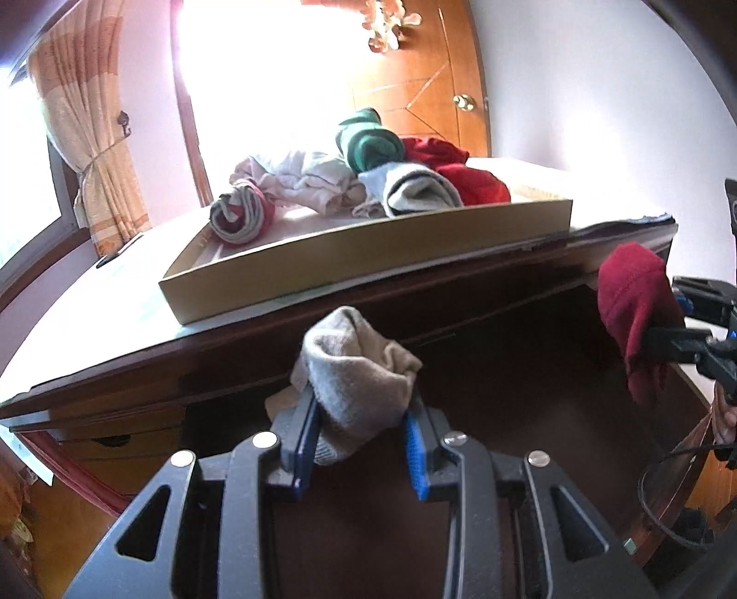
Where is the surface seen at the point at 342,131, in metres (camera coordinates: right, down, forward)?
(-0.018, -0.186, 0.240)

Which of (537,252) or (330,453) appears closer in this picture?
(330,453)

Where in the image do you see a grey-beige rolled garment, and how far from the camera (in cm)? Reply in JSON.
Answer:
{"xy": [357, 369], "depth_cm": 8.8}

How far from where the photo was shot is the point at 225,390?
16.5 cm

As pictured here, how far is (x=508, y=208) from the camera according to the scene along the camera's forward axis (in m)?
0.155

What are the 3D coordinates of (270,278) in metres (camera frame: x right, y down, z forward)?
(-0.047, -0.019, 0.141)

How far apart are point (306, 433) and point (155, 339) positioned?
12.1cm

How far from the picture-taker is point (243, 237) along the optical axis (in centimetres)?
22.5

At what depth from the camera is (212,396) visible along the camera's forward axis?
0.165 m

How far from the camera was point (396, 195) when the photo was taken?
0.172 meters

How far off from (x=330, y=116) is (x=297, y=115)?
0.644 ft

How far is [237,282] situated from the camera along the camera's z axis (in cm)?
13.7

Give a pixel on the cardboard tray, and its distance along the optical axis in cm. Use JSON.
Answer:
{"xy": [369, 249], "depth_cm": 14.8}

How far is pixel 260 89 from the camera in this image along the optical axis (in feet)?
3.141

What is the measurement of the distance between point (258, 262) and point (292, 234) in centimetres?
11.5

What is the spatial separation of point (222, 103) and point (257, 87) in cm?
19.1

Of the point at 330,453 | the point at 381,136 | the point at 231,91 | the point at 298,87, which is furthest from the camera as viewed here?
the point at 298,87

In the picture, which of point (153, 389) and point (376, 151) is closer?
point (153, 389)

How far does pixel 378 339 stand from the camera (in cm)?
10.8
